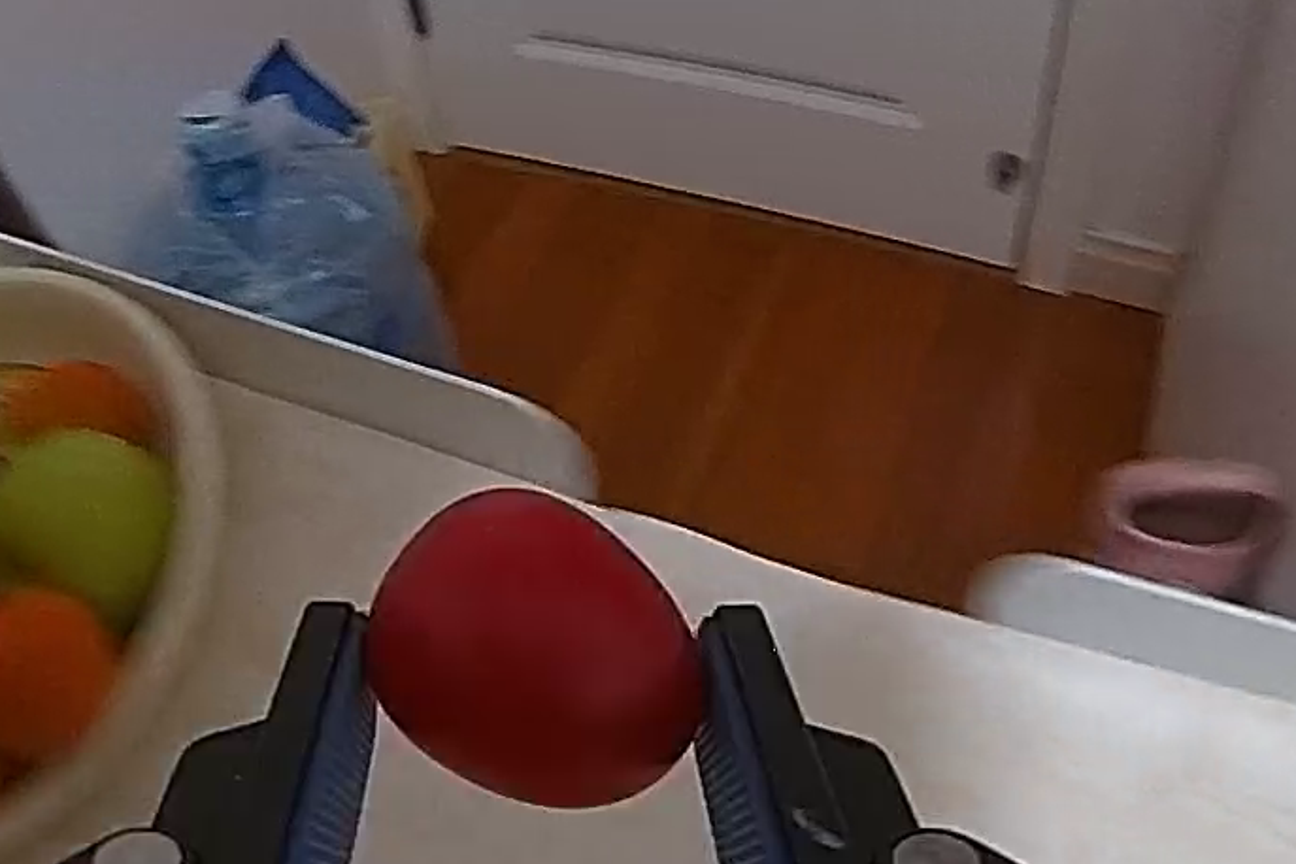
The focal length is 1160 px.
1. Give your best guess for how wide the red tomato at [525, 649] is.
36 mm
2. Which of the red tomato at [525, 649] and the white bowl at [12, 317] is the camera farther from?
The white bowl
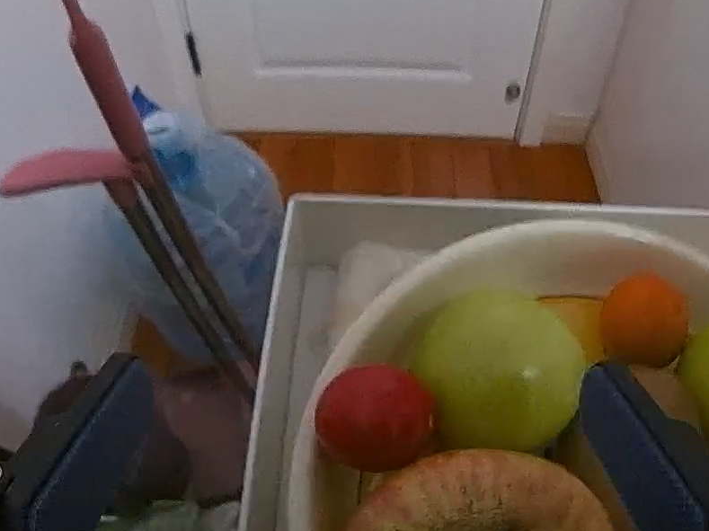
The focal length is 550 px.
3. Which of the white bowl at [535, 255] and the red tomato at [375, 413] is the camera farther from?
The white bowl
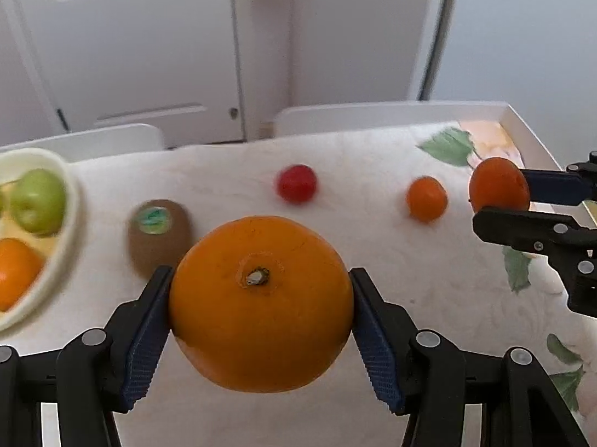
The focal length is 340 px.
4. Which of the red tomato at [296, 184] and the small orange fruit at [497, 184] is the camera farther from?
The red tomato
